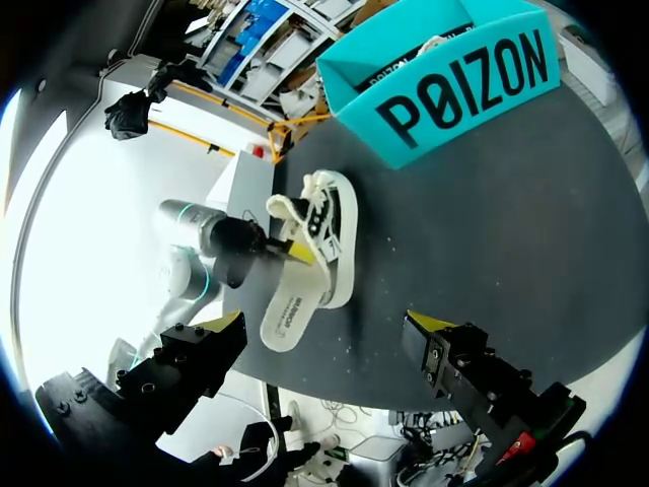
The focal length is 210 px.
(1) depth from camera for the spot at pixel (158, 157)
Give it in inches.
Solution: The spot at pixel (158, 157) sits about 54.8 inches away.
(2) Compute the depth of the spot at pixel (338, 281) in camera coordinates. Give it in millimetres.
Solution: I'd say 329 millimetres.
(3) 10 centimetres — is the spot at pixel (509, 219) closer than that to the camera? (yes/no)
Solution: no
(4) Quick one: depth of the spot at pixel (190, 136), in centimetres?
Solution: Close to 120.4 centimetres.
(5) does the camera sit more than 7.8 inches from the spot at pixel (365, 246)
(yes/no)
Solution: yes
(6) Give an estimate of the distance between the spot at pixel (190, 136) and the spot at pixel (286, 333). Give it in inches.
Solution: Straight line: 62.7 inches.
